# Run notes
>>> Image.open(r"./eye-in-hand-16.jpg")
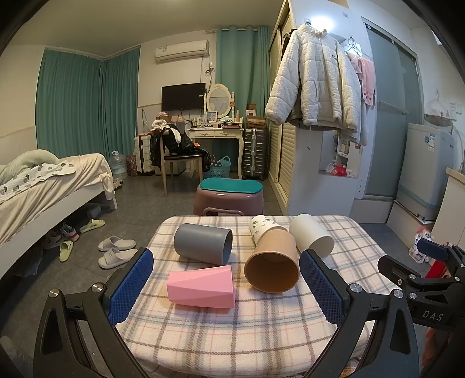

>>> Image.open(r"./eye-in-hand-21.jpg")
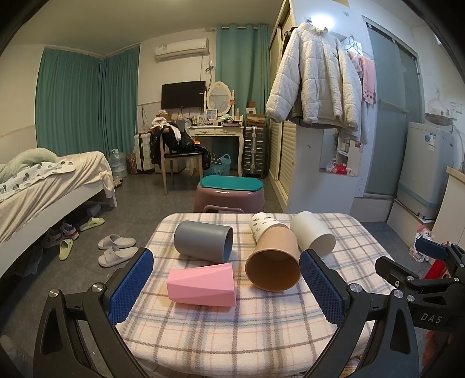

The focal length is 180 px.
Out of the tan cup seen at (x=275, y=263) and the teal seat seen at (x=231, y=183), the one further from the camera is the teal seat.
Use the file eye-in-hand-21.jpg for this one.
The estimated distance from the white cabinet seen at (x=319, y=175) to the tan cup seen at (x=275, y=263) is 45 in.
